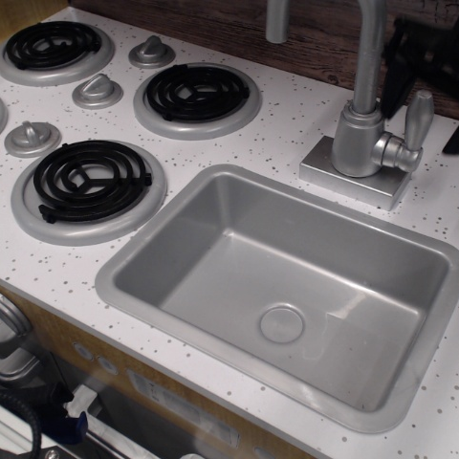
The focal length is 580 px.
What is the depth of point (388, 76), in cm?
40.5
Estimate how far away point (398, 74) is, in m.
0.400
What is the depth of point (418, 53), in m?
0.404
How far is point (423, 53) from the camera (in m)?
0.405
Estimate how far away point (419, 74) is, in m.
0.402
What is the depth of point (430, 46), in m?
0.381
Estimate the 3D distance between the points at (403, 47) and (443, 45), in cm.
3.1
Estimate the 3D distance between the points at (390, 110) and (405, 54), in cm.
4.6
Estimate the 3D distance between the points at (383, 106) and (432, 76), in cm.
4.3
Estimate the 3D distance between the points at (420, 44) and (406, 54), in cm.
1.4
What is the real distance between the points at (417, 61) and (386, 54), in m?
0.022
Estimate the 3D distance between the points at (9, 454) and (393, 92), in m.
0.322
